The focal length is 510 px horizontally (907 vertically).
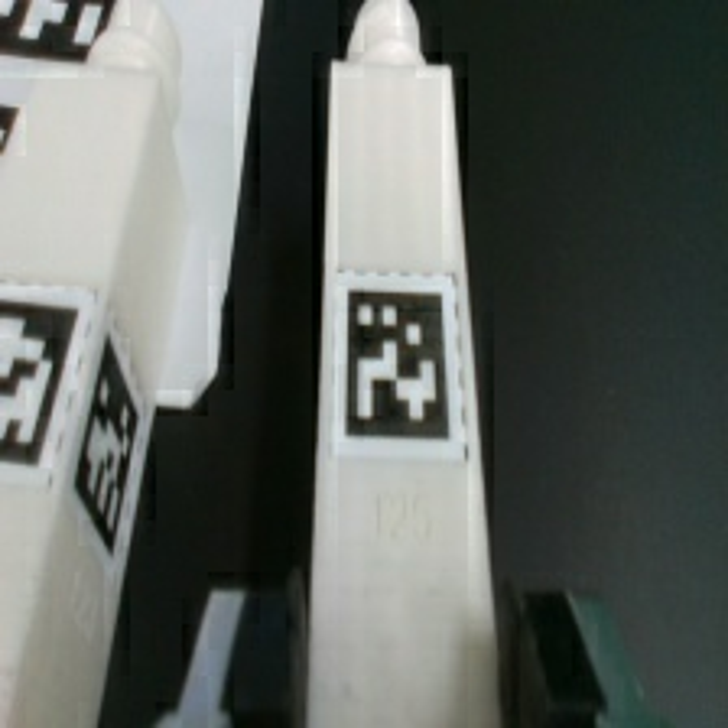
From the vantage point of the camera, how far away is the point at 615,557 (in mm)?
121

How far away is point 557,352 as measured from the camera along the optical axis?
0.459ft

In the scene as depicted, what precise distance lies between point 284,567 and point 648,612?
8.3cm

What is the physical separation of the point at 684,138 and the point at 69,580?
0.188 metres

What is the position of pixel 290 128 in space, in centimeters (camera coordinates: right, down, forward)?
(-2.5, -4.2, 16.5)

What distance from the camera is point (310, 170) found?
0.523 ft

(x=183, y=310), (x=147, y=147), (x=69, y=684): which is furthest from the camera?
(x=183, y=310)

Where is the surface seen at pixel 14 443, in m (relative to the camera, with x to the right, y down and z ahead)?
(-0.063, 0.009, 0.091)

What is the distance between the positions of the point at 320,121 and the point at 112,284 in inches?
3.15

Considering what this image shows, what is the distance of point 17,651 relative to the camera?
0.080 metres

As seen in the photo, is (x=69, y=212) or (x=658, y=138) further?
(x=658, y=138)

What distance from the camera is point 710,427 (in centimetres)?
13.4

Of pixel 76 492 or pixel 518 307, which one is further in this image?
pixel 518 307

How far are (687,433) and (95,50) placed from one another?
0.162 meters

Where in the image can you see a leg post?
[398,359]

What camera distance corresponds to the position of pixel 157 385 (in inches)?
5.10

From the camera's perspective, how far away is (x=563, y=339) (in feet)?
0.464

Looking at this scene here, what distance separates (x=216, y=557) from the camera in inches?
4.59
